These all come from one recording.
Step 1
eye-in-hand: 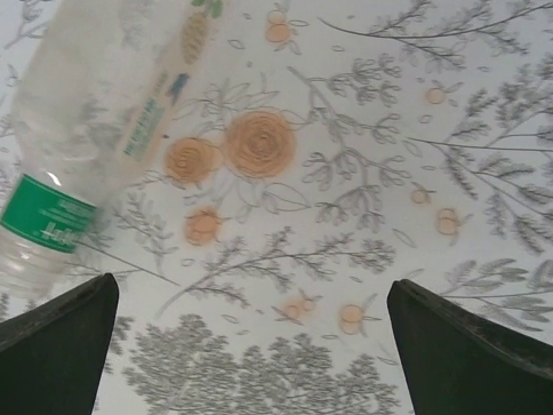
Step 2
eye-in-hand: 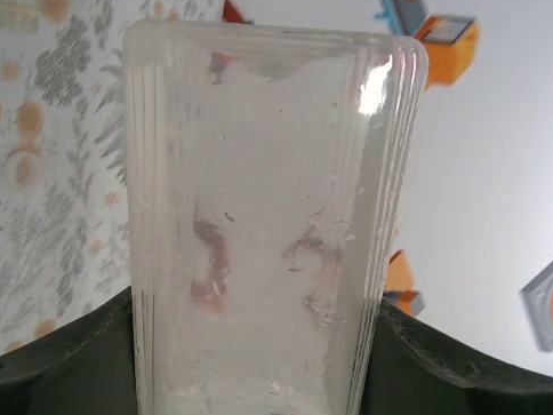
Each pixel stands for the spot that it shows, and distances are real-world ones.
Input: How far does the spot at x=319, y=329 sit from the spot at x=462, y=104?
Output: Around 60.5 cm.
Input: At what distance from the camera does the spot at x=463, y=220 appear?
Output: Around 63.0 cm.
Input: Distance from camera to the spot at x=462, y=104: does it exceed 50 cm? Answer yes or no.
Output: Yes.
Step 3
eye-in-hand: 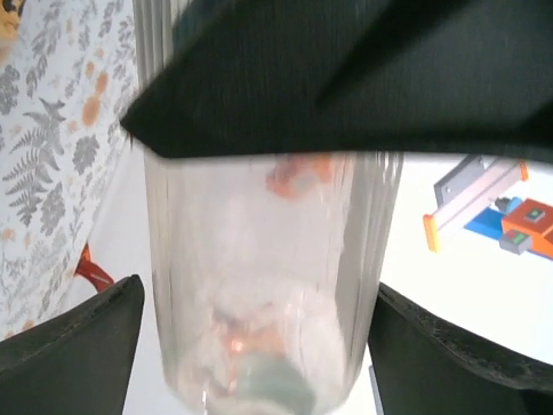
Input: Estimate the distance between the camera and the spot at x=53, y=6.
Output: Around 45.7 cm.
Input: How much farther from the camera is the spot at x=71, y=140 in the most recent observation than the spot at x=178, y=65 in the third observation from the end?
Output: 34.2 cm.
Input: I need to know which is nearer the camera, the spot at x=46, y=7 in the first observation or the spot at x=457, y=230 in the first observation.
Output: The spot at x=457, y=230 in the first observation.
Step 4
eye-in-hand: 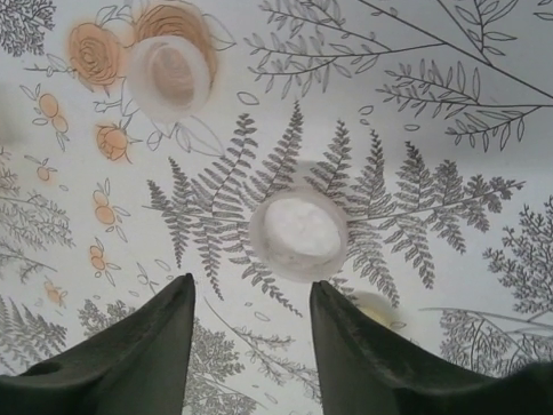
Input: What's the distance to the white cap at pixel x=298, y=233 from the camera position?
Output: Around 19.4 cm.
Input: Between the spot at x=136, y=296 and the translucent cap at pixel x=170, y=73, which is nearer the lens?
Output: The translucent cap at pixel x=170, y=73.
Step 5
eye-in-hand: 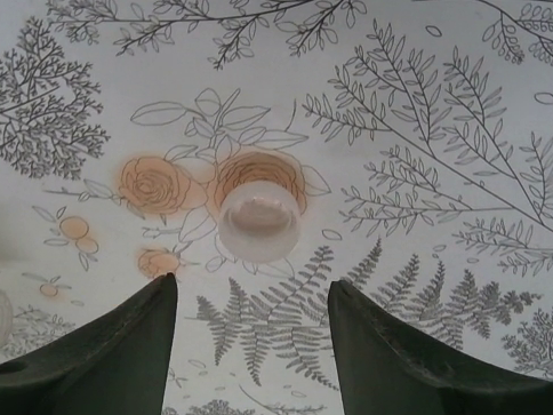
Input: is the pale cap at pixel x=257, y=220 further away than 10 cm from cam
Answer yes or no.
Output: Yes.
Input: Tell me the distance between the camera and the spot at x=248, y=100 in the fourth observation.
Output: Around 17.9 cm.
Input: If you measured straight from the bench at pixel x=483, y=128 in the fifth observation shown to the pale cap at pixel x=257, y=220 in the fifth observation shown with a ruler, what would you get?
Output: Around 9.0 cm.
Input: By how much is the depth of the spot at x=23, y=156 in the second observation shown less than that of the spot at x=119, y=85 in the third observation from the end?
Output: 27.2 cm.
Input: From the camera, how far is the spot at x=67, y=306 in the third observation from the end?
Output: Around 73.1 cm.
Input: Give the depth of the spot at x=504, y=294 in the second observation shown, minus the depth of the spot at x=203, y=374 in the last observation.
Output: 38.2 cm.
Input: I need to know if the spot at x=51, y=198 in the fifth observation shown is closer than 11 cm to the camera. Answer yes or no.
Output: No.
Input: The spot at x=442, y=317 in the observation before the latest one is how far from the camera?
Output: Around 18.8 cm.
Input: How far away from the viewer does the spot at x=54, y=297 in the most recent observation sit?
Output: Around 20.9 cm.
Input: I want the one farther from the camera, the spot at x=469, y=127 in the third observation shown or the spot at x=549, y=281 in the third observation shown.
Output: The spot at x=549, y=281 in the third observation shown.
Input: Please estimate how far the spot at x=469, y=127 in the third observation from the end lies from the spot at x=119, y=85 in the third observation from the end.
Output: Around 63.5 cm.
